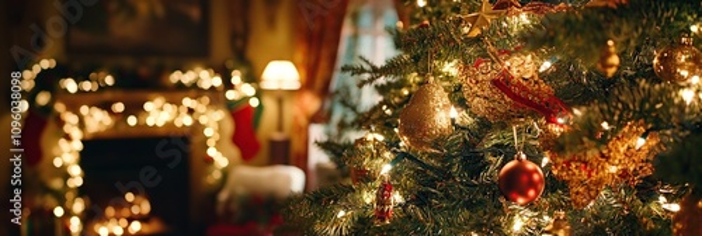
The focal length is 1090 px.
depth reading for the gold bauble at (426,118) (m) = 1.84
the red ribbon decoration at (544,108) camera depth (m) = 1.75
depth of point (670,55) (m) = 1.72
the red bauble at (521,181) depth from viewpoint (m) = 1.65
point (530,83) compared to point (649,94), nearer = point (649,94)
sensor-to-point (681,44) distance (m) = 1.75
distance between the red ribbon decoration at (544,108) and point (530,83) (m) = 0.05
